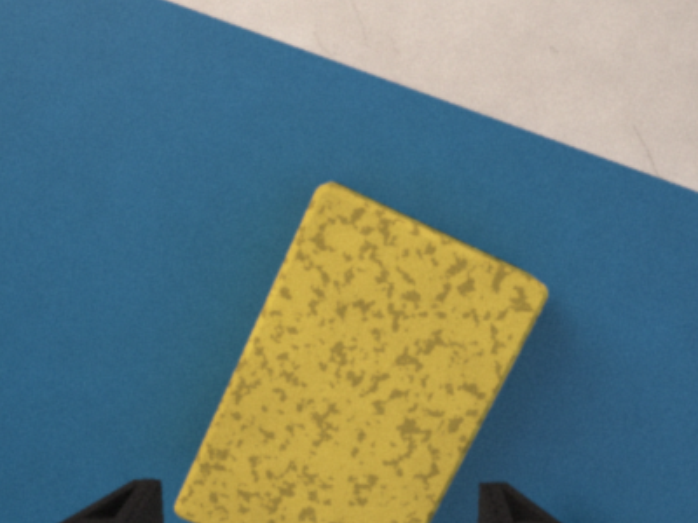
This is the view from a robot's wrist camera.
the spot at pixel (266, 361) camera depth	20.1cm
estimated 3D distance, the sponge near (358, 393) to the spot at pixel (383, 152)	7.6cm
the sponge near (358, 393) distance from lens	20.1cm
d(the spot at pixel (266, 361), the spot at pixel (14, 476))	11.0cm
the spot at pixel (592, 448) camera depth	22.7cm
